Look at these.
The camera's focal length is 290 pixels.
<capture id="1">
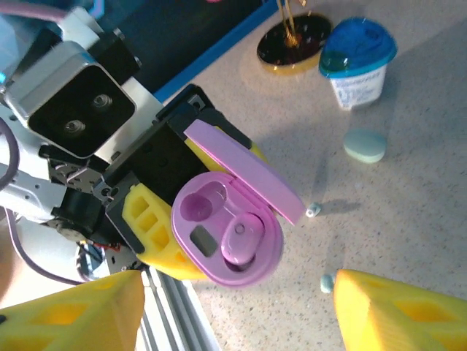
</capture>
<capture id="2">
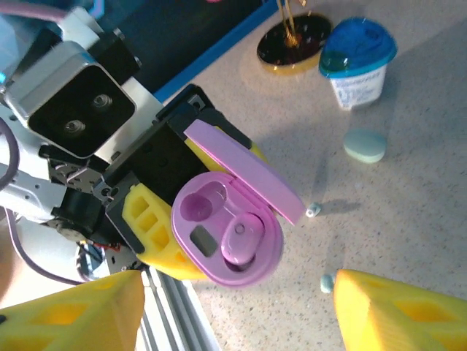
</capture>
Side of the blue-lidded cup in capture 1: right.
